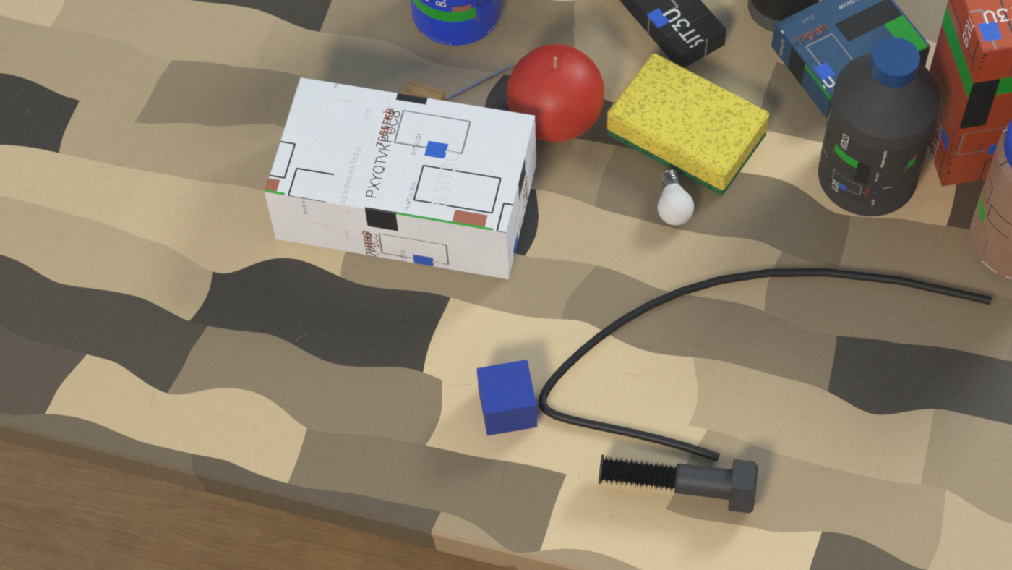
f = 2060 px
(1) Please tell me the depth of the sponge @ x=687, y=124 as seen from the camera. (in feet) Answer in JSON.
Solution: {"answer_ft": 4.7}
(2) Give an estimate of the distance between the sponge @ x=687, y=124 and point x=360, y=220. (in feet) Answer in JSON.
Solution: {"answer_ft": 0.8}
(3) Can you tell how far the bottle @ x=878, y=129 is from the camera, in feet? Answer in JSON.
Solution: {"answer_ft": 4.4}
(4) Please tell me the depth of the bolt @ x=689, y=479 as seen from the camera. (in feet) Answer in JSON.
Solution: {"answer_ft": 4.3}
